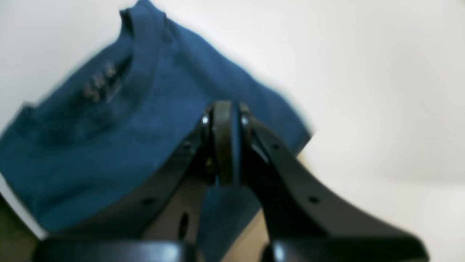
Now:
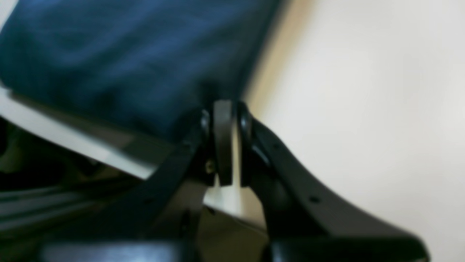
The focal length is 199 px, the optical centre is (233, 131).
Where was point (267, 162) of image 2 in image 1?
on the gripper
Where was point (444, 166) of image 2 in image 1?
out of view
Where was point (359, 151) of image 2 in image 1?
out of view
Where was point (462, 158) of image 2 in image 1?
out of view
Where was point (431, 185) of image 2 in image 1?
out of view
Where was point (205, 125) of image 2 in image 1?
on the gripper
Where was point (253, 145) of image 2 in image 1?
on the gripper
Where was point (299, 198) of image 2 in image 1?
on the gripper
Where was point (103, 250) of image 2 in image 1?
on the gripper
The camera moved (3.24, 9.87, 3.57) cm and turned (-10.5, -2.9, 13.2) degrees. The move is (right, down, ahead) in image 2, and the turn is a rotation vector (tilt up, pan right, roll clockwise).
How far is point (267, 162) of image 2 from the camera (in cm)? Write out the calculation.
Same point in image 1: it moves with the camera, so can't triangulate
Depth ≈ 7.6 cm
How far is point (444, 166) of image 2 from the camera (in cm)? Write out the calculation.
Same point in image 1: out of view, so can't triangulate
Depth ≈ 13.4 cm
